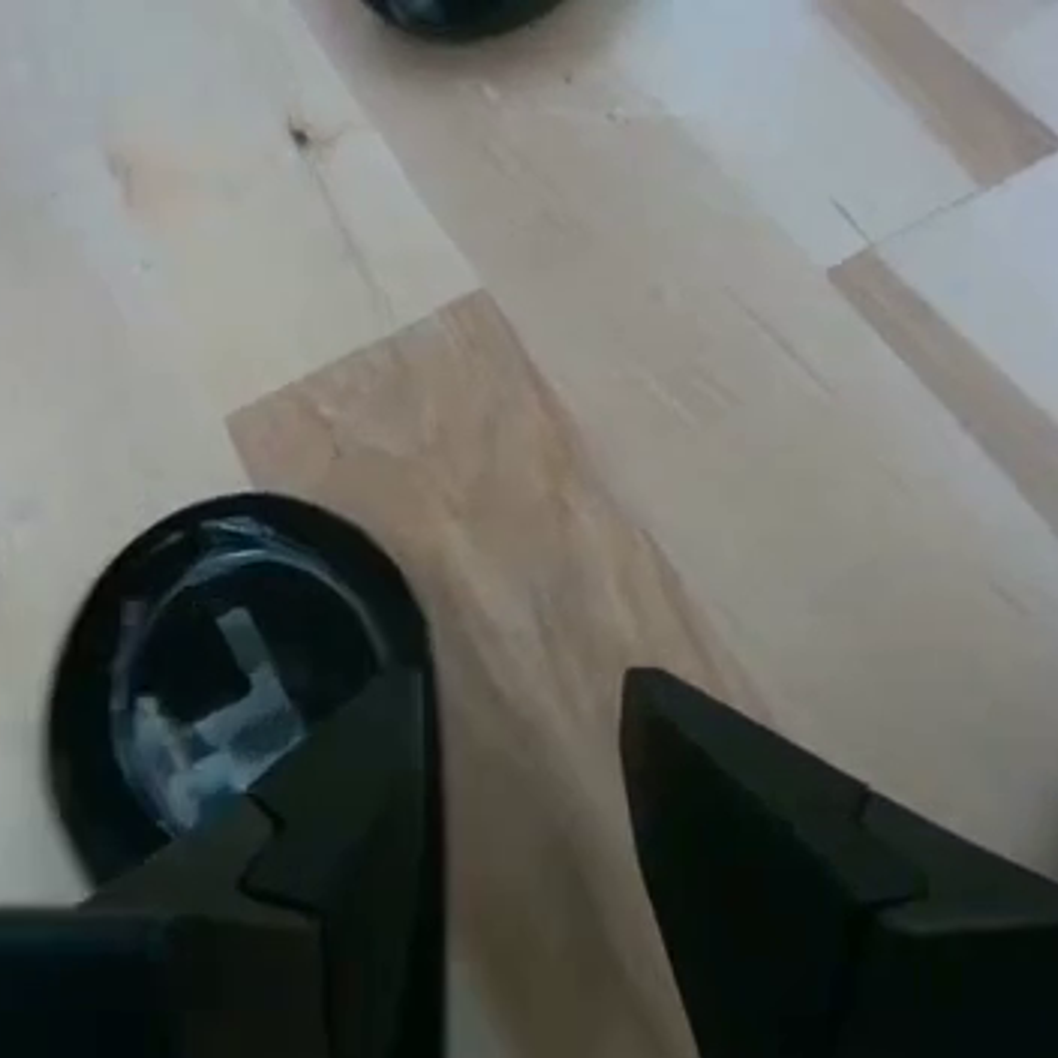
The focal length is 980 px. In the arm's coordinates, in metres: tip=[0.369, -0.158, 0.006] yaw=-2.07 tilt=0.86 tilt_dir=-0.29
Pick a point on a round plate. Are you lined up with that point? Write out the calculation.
Round plate: pixel (223, 668)
Going straight down, the gripper lands at: (548, 758)
Gap right in the image ≈ -0.039 m
Gap up in the image ≈ 0.012 m
Image right, in the arm's axes = (cos(yaw), sin(yaw)) = (cos(-2.07), sin(-2.07)) = (-0.479, -0.878)
Image up, in the arm's axes = (-sin(yaw), cos(yaw)) = (0.878, -0.479)
Move = gap right * image right + gap up * image up = -0.039 * (-0.479, -0.878) + 0.012 * (0.878, -0.479) = (0.029, 0.028) m
Goal = tip + move = (0.369, -0.158) + (0.029, 0.028) = (0.398, -0.130) m
Distance to move = sqrt(0.029^2 + 0.028^2) = 0.040 m
Lined up (within 0.02 m)? 0.040 >= 0.02, so no
